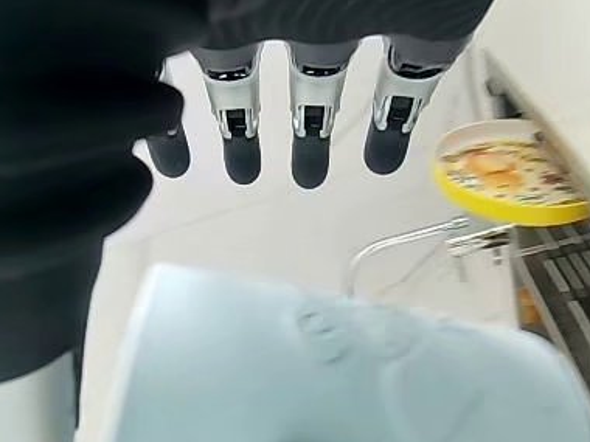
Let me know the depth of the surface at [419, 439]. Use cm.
10.7
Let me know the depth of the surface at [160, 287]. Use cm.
11.6
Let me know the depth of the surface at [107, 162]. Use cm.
6.3
